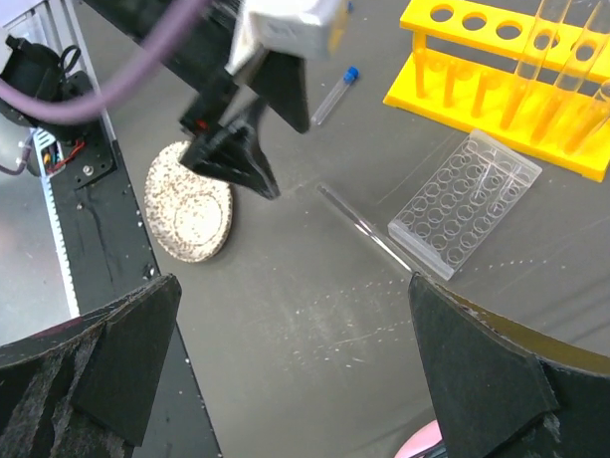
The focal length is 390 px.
Depth of the blue-capped vial at (333, 97) from the viewer? (Unit: centimetres) Spell it out. Answer: Forty-eight centimetres
Please tell me the depth of point (508, 67) as seen from the camera. (Unit: centimetres) Spell it out. Answer: Forty-three centimetres
How far off is point (59, 285) from whoever took this picture? (Unit: centimetres) Spell it out. Answer: Fifty centimetres
Kindly provide the distance between point (59, 285) and the blue-capped vial at (333, 97). (Unit: centimetres) Spell it out. Answer: Forty-three centimetres
How far does point (185, 347) lie from the point of view of this shot? (Unit: centimetres) Spell it out. Answer: Forty-four centimetres
how far away is point (396, 203) from the camera in this shot
(Unit: centimetres) Spell it out. Answer: Forty-two centimetres
I need to know if point (324, 234) is closer than 20 centimetres to the camera. Answer: No
What's the distance from my viewpoint to point (367, 154)? (Unit: centimetres) Spell it out. Answer: Forty-five centimetres
